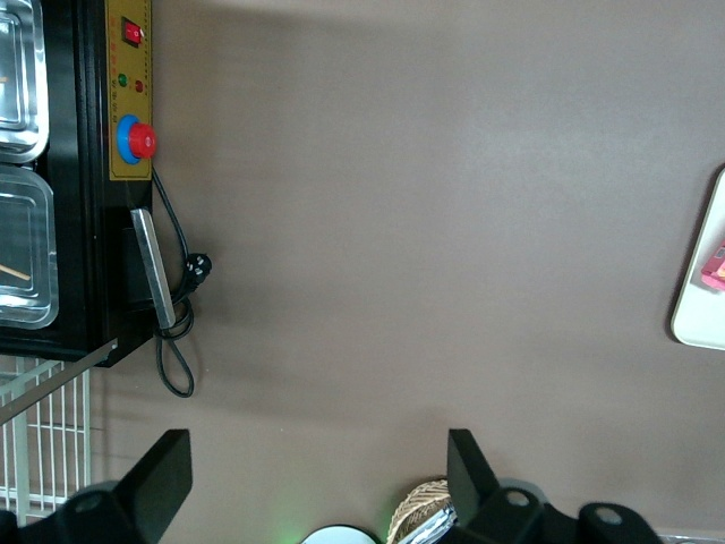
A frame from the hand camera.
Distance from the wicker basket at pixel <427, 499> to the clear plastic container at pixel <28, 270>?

59.5 cm

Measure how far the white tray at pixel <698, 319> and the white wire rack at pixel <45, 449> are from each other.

99.9 cm

